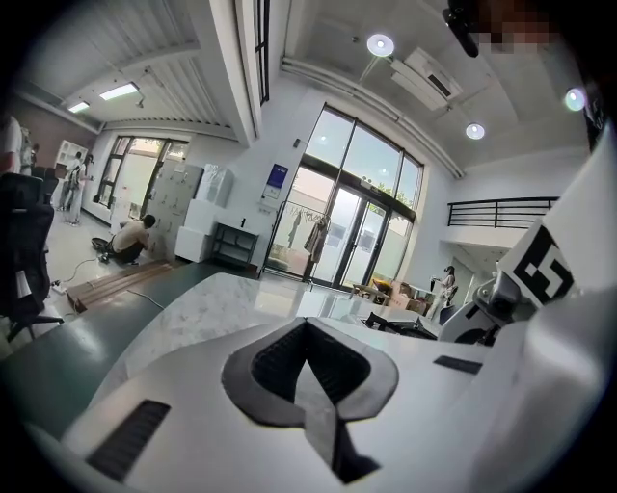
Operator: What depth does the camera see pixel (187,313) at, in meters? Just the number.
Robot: 0.23
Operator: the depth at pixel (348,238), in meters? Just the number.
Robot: 3.26
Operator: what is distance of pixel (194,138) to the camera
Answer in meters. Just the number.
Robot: 2.15
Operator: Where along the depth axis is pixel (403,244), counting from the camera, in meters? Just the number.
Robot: 3.55
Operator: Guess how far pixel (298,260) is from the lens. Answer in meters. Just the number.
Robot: 3.08
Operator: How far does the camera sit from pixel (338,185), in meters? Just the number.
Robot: 3.05
